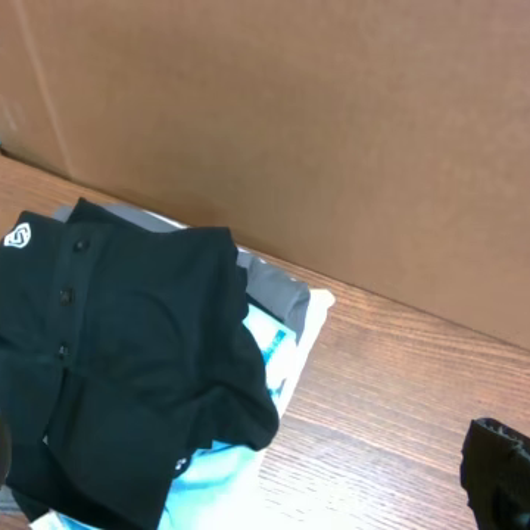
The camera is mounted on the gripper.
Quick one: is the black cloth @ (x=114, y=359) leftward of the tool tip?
yes
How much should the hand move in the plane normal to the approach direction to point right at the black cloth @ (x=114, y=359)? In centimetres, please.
Move 8.7 cm left and 13.3 cm down.
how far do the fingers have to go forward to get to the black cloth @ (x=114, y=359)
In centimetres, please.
Close to 19.9 cm.
